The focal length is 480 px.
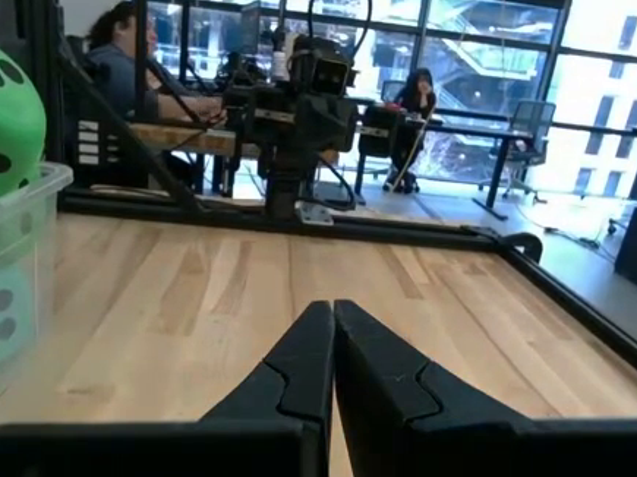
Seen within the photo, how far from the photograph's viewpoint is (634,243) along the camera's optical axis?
3.433 metres

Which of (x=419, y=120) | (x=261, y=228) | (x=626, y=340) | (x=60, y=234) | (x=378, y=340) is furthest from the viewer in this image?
(x=419, y=120)

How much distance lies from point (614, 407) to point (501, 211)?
4.529m

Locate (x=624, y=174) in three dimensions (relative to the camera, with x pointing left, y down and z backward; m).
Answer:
(-3.096, -0.645, -4.970)

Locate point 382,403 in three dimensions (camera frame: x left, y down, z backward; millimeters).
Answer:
(-9, 23, -68)

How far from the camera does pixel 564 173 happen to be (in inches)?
197.55

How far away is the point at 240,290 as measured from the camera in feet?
1.809

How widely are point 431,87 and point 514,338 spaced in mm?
4375

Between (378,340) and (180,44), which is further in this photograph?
(180,44)

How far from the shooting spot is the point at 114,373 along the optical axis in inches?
14.69

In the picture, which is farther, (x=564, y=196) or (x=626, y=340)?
(x=564, y=196)

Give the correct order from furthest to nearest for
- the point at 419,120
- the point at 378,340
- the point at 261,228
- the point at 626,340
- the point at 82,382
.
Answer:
the point at 419,120 > the point at 261,228 > the point at 626,340 > the point at 82,382 > the point at 378,340

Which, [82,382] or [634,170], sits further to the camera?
[634,170]

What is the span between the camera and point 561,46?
4.746 metres

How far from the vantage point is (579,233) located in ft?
13.740

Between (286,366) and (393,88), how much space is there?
5086 millimetres

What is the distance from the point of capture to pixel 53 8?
636mm

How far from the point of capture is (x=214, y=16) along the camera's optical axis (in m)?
4.469

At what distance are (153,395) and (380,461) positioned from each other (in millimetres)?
327

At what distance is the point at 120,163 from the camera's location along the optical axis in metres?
1.789

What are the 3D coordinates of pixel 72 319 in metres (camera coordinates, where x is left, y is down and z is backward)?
(0.234, 0.077, -0.439)

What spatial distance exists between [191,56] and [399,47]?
2.030m

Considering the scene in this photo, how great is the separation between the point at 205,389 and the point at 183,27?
472.7cm
